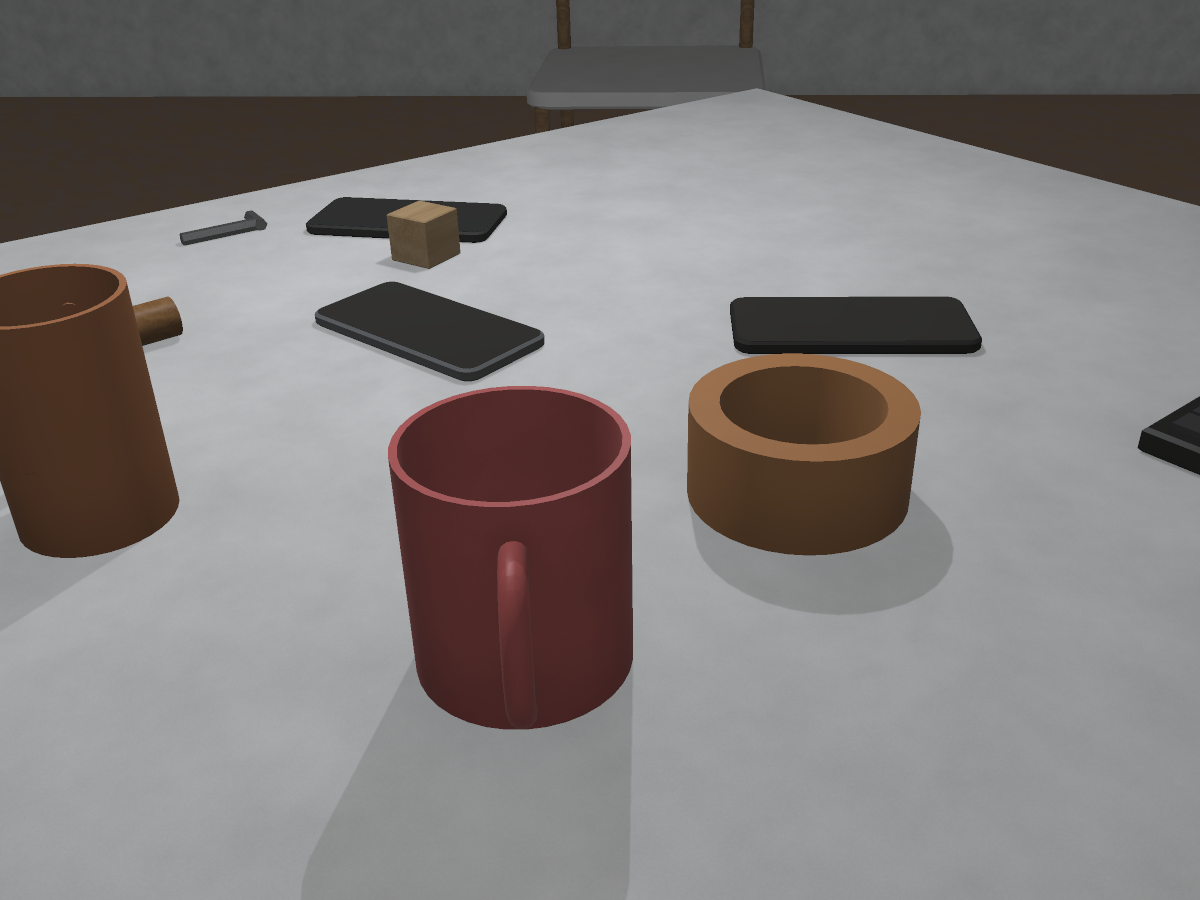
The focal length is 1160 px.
width of the block at (423, 234) ... 48 mm.
range the block at (423, 234) to the phone at (375, 210) ... 120 mm.
deeper object, the phone at (375, 210) vs the mug at (78, 414) ... The phone.
